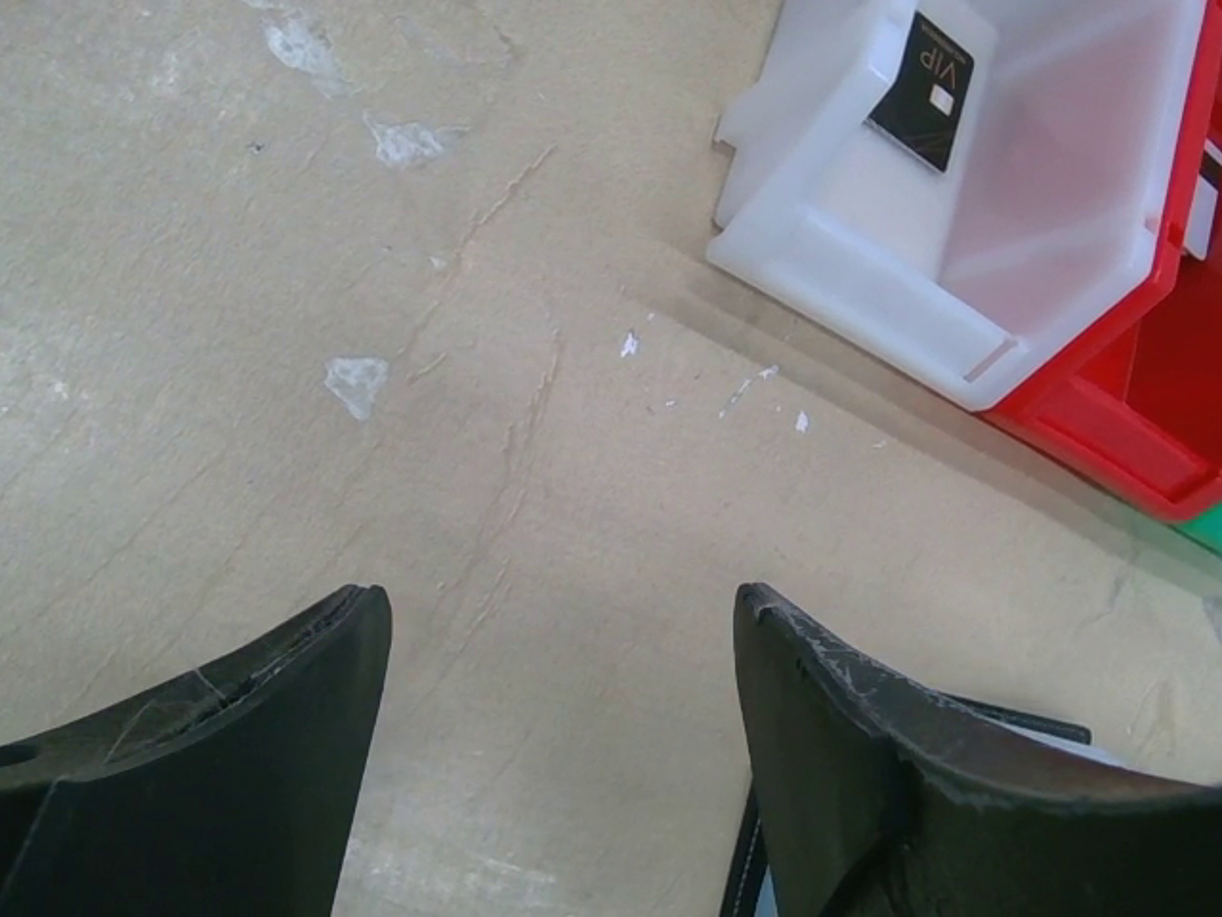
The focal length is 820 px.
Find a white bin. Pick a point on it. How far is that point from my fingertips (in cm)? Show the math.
Where the fingertips would meet: pixel (557, 605), depth ≈ 14.8 cm
White bin: pixel (961, 262), depth ≈ 31.2 cm
Ahead = object depth − fingertip depth = 31.2 − 14.8 = 16.4 cm
Right of the fingertips ≈ 14.6 cm
Down from the fingertips ≈ -10.3 cm
Distance = √(ahead² + right² + down²) = √(16.4² + 14.6² + (-10.3)²) = 24.3 cm
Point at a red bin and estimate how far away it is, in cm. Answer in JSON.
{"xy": [1192, 390], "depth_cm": 33.9}
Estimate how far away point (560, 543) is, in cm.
24.6
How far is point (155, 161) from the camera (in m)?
0.202
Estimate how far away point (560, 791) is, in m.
0.243
